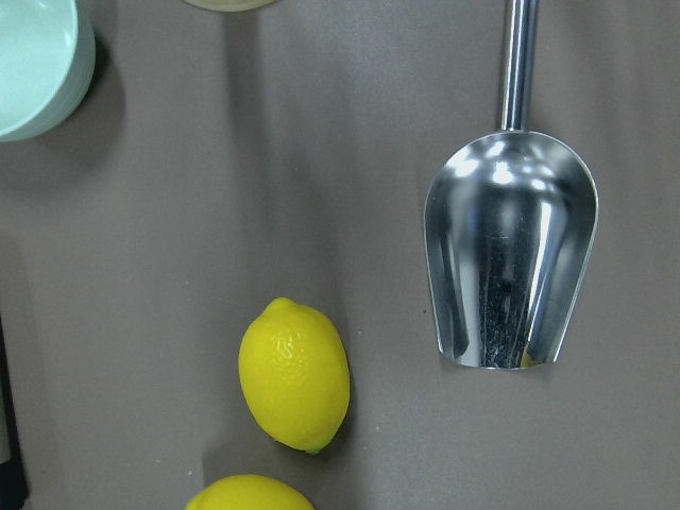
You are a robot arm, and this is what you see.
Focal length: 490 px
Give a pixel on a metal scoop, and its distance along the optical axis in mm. <509, 250>, 293 millimeters
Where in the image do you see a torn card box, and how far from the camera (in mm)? I can't answer that: there isn't a torn card box in the photo.
